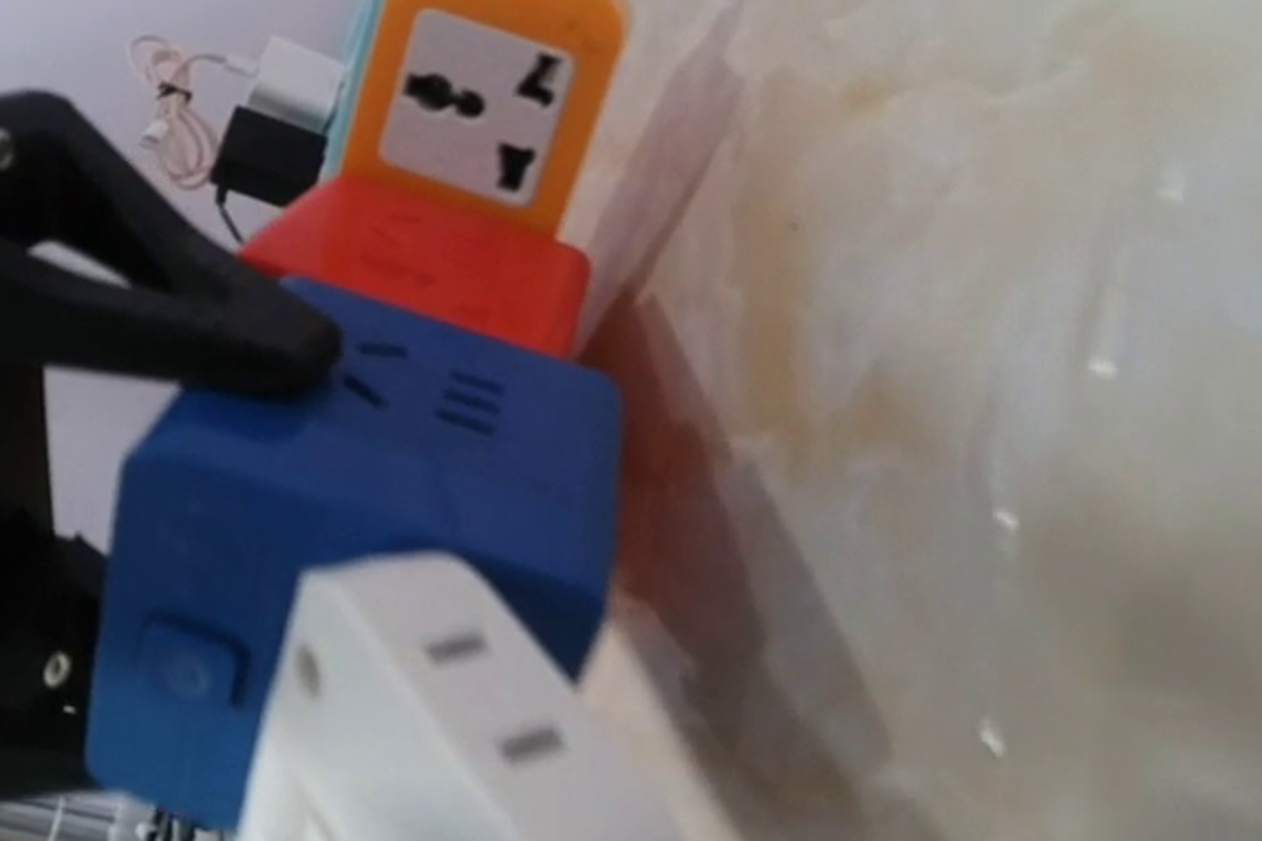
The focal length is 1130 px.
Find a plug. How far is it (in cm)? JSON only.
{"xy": [435, 775], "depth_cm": 9.4}
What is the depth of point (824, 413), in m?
0.170
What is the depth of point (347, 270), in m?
0.196
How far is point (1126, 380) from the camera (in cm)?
11.9
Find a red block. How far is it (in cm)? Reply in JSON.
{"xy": [371, 239], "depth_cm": 21.2}
